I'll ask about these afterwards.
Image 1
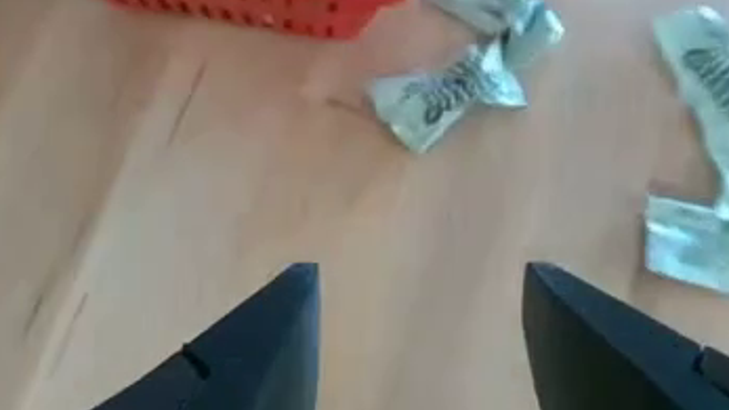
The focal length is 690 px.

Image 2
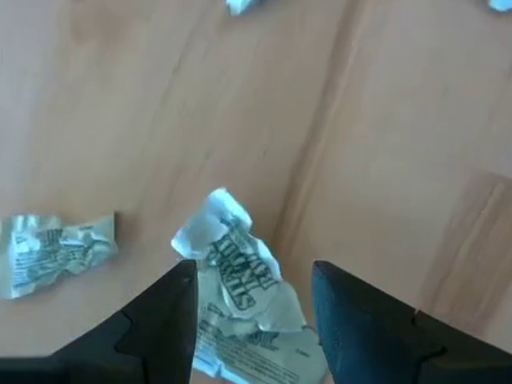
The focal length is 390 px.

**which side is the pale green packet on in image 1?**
right

